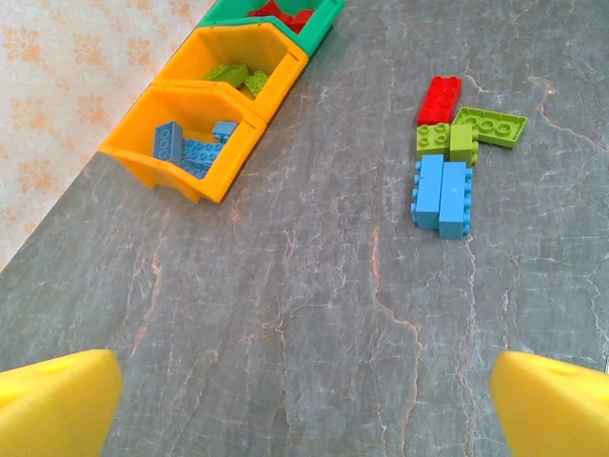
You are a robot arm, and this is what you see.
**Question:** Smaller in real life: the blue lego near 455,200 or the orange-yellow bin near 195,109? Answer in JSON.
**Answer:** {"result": "blue lego"}

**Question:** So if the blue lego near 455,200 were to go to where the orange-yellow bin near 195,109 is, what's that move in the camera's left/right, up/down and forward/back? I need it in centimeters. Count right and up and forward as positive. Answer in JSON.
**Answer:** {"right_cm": -27.2, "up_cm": 13.5, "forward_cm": 17.4}

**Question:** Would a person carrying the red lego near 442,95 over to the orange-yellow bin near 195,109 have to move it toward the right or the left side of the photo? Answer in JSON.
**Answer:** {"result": "left"}

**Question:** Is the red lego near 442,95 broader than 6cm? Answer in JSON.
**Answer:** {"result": false}

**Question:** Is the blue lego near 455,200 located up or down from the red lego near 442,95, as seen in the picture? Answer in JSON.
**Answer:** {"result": "down"}

